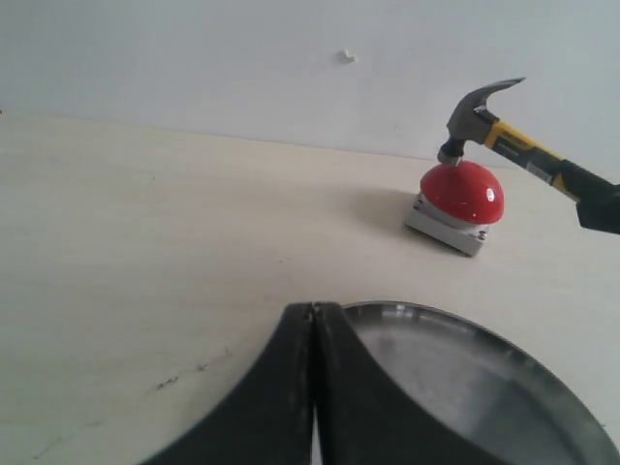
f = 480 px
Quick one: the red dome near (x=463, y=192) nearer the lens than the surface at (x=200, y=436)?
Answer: no
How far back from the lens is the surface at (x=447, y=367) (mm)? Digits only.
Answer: 377
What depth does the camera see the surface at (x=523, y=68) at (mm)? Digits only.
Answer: 611
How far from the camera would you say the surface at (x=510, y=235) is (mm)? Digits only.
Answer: 556
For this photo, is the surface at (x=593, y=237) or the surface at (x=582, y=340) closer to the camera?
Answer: surface at (x=582, y=340)
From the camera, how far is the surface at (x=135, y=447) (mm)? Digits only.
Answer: 290
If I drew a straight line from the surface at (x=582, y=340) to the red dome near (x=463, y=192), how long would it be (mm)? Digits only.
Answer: 170
